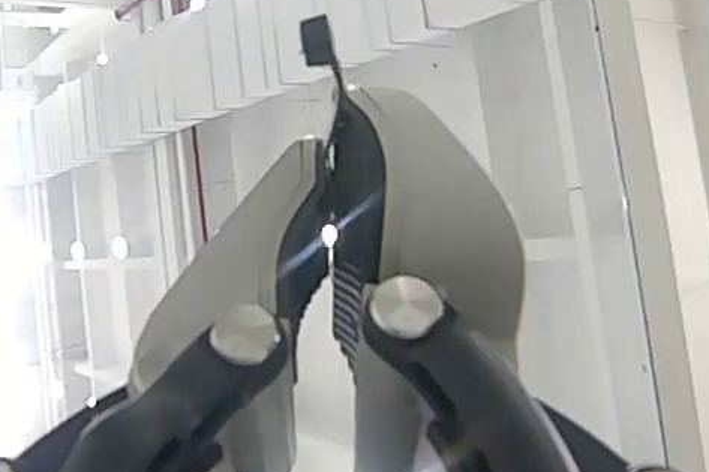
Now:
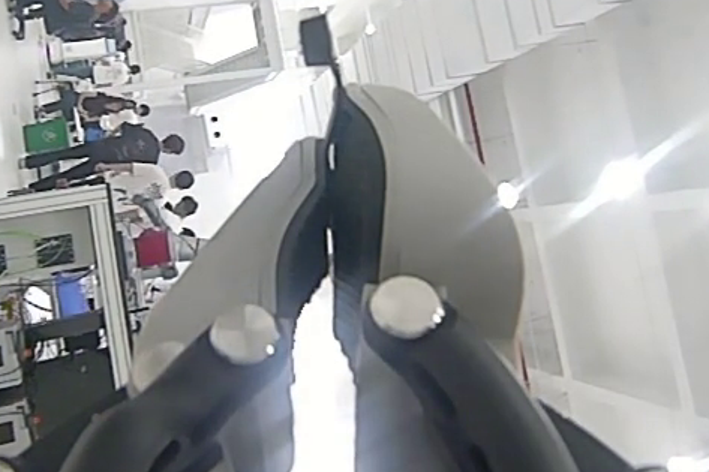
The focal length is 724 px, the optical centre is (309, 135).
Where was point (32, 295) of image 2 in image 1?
out of view
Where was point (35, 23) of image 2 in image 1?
out of view
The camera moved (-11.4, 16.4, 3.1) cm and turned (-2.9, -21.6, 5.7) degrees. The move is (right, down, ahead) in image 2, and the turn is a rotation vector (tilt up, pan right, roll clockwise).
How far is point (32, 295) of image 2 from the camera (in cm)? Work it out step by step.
In image 1: out of view, so can't triangulate
Estimated depth ~ 303.6 cm
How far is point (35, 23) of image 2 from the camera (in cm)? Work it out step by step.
In image 1: out of view, so can't triangulate
Estimated depth ~ 565.1 cm
